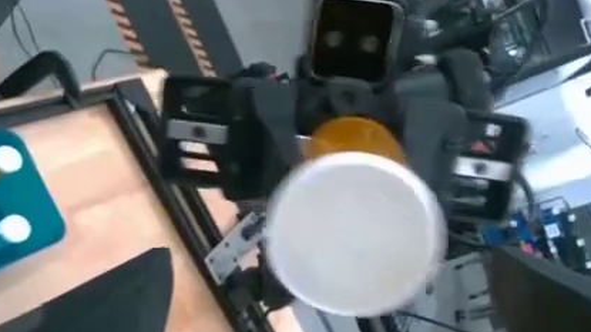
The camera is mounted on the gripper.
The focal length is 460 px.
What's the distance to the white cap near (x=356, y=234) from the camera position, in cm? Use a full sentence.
The white cap near (x=356, y=234) appears at a camera distance of 11.5 cm.

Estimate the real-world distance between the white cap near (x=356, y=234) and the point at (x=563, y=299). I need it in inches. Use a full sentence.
The vector from the white cap near (x=356, y=234) to the point at (x=563, y=299) has a length of 1.9 in.

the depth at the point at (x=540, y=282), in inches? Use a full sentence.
Along the camera's viewing axis, the point at (x=540, y=282) is 3.4 in out.

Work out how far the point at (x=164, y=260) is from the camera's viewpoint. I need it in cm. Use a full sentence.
Looking through the camera, the point at (x=164, y=260) is about 10.2 cm away.

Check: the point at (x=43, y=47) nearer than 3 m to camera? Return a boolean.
true

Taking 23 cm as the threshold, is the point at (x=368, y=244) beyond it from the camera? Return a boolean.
false

